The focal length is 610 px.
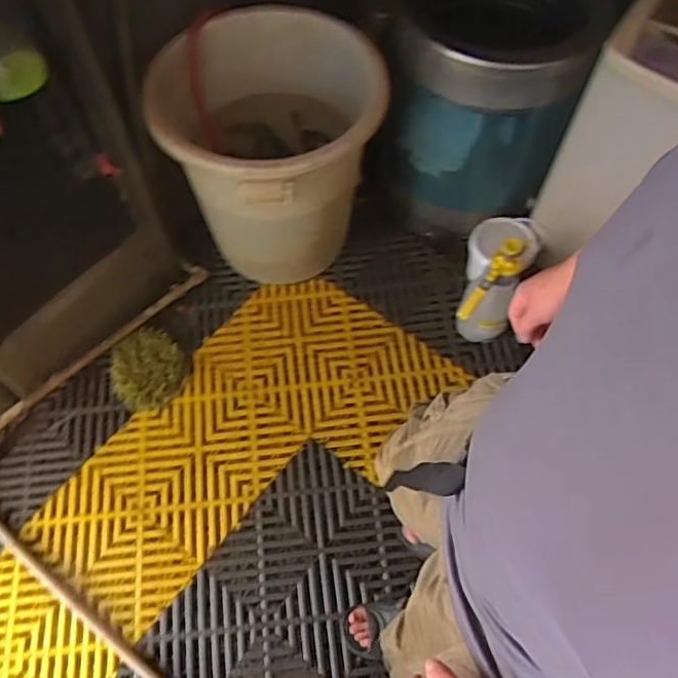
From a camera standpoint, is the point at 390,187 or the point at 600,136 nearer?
the point at 600,136

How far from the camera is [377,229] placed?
2214 millimetres

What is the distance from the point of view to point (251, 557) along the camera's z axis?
1.402 meters

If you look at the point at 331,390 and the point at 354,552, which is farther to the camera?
the point at 331,390

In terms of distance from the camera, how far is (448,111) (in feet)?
4.736

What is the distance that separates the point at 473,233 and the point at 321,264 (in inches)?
16.82

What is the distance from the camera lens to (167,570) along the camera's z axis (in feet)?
4.551

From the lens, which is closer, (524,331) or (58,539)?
(524,331)

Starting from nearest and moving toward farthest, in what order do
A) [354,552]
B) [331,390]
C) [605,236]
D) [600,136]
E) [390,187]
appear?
[605,236], [600,136], [354,552], [331,390], [390,187]

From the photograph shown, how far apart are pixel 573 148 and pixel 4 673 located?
166.9 cm

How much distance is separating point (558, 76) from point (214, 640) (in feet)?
4.681

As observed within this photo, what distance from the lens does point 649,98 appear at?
1157mm

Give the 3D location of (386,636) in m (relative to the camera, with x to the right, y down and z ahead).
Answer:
(0.067, 0.423, 0.880)

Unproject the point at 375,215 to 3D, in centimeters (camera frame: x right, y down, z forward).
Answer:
(12.7, -43.4, 214.7)

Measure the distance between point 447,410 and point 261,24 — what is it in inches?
47.54

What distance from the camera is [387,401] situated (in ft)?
5.231

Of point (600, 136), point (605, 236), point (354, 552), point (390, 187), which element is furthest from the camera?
point (390, 187)

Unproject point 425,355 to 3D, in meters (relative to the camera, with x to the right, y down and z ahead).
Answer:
(0.232, 0.045, 1.658)

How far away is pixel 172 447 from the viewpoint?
153.1 cm

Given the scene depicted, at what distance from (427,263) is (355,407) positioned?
50.3cm

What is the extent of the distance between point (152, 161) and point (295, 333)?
0.585 m

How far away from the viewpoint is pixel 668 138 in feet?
3.806

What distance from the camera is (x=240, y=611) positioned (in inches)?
53.06
